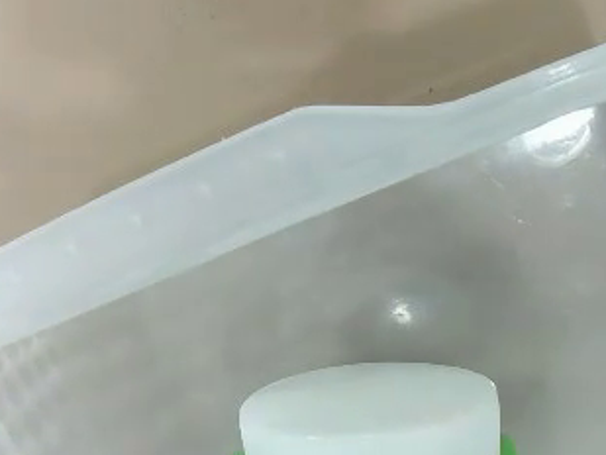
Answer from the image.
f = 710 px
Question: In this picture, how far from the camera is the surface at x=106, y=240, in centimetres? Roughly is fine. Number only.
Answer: 9

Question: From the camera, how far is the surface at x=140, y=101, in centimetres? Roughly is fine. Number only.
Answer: 16

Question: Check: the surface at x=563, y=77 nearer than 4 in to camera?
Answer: Yep

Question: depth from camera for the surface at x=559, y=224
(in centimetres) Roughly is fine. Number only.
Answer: 15

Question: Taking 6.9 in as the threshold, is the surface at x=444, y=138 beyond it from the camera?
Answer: Nope

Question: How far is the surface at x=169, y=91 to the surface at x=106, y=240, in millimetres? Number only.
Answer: 77

